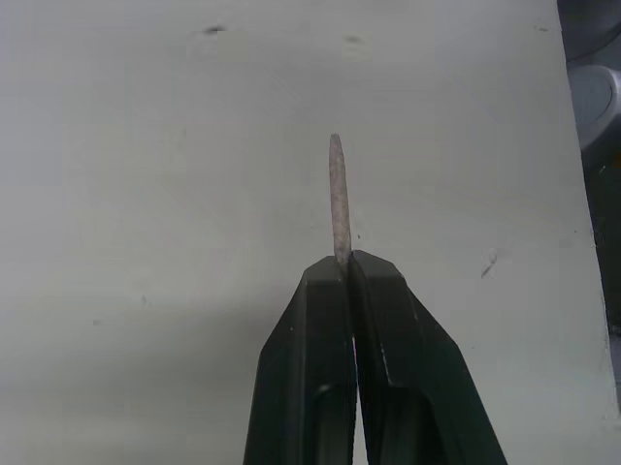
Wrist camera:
How far into the scene is the surface at <140, 286>, counting from the camera?

Its depth is about 0.133 meters.

Which one is closer up, the surface at <566, 182> or the surface at <606, 440>?

Closer: the surface at <606, 440>

Estimate how far the surface at <566, 182> lies from the surface at <178, 121> in the physical scene.

Looks like 0.165 meters.

Okay, how far behind the surface at <236, 237> does the surface at <570, 142> sit?

0.028 meters behind.

In this picture, how far from the camera is the surface at <178, 121>?

I'd estimate 0.155 meters.

The surface at <222, 268> — depth?

It's roughly 0.136 meters from the lens.

